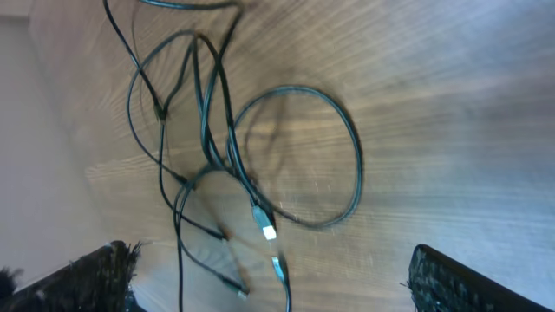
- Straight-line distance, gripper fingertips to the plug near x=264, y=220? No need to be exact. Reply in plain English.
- Straight-line range from the fingertips to the plug near x=264, y=220: 211 mm.
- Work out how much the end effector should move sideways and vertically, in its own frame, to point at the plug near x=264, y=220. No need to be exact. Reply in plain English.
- To center the plug near x=264, y=220 on the tool axis, the gripper moves 12 mm to the left and 119 mm down.
